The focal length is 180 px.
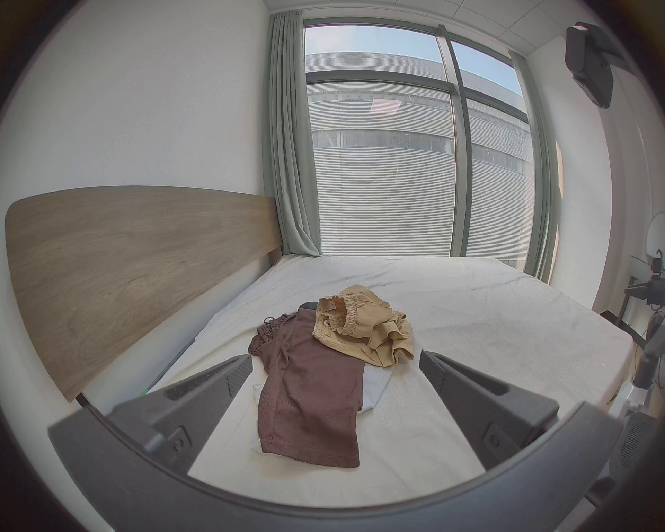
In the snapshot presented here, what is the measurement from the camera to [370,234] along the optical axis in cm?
155.0

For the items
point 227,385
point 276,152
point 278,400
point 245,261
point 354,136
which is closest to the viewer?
point 227,385

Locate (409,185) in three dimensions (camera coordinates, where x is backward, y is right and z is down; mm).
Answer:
(-1425, 681, -705)

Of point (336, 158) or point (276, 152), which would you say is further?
point (336, 158)

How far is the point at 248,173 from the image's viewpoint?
98.8cm

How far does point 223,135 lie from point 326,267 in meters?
0.963

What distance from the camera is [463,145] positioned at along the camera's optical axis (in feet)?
3.862

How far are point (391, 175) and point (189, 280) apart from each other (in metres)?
1.577

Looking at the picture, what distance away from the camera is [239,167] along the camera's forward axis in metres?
0.875

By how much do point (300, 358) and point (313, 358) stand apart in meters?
0.030

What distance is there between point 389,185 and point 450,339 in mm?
1340

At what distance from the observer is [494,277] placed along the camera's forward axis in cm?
92.6

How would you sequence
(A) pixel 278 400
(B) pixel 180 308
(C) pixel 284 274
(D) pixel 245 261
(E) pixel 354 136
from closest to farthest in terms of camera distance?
(A) pixel 278 400, (B) pixel 180 308, (D) pixel 245 261, (C) pixel 284 274, (E) pixel 354 136

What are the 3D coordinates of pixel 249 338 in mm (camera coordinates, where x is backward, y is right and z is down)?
(-494, -252, 220)

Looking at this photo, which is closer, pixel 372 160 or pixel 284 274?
pixel 284 274

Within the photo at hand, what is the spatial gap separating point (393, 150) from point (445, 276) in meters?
1.132

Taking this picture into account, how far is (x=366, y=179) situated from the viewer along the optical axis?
56.26 inches

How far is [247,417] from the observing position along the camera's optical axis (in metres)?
0.261

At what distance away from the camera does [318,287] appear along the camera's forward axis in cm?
86.5

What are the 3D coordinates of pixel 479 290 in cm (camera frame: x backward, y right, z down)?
(-77.0, 77.0, 12.5)

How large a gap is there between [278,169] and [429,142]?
1337 mm

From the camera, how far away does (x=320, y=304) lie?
0.576 metres

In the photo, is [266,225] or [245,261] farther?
[266,225]
